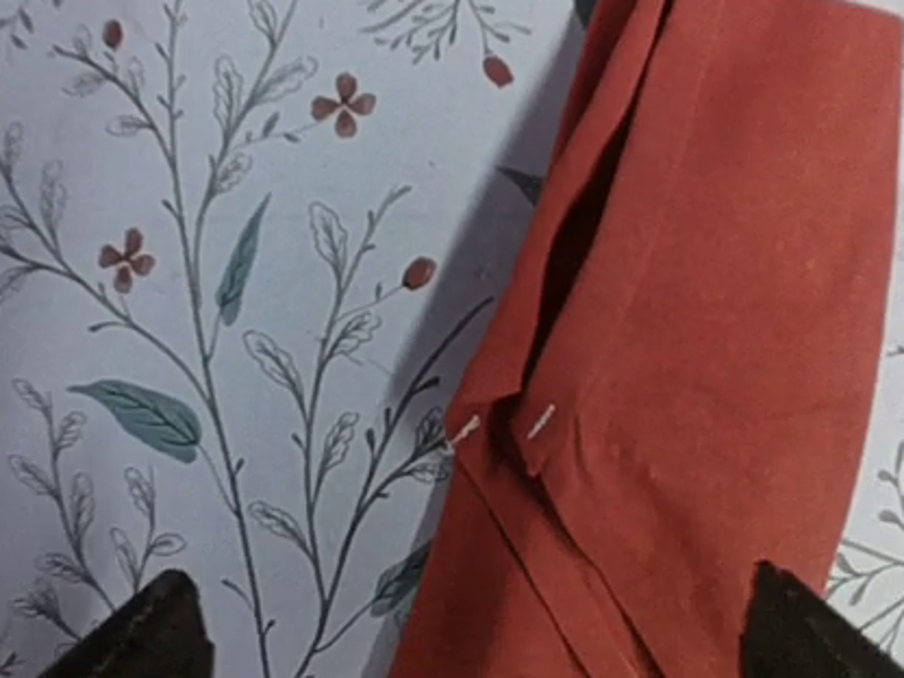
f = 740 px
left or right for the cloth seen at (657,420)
right

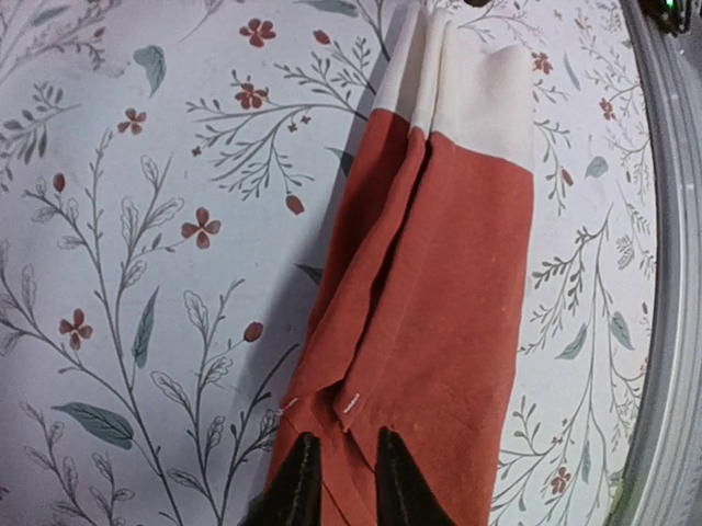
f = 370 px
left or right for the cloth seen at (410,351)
right

